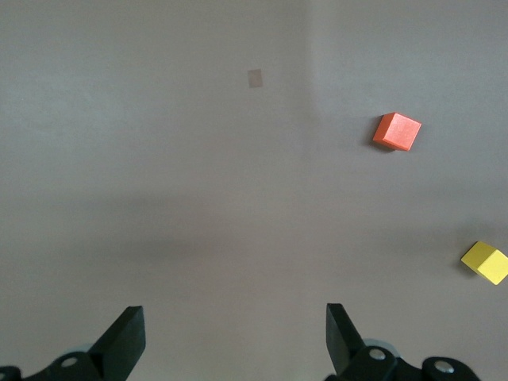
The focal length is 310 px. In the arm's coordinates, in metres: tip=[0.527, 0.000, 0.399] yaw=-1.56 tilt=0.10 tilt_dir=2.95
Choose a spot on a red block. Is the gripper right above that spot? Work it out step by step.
Red block: pixel (398, 130)
Where the gripper would land: (255, 187)
Gap right in the picture: about 0.234 m
Gap up in the picture: about 0.096 m
Picture right, in the arm's axes = (cos(yaw), sin(yaw)) = (cos(-1.56), sin(-1.56)) = (0.011, -1.000)
Picture up, in the arm's axes = (-sin(yaw), cos(yaw)) = (1.000, 0.011)
Move = gap right * picture right + gap up * picture up = 0.234 * (0.011, -1.000) + 0.096 * (1.000, 0.011) = (0.099, -0.233) m
Target = tip + move = (0.527, 0.000) + (0.099, -0.233) = (0.626, -0.233) m
Length of the move = sqrt(0.099^2 + (-0.233)^2) = 0.253 m
Lined up (within 0.02 m)? 0.253 >= 0.02, so no
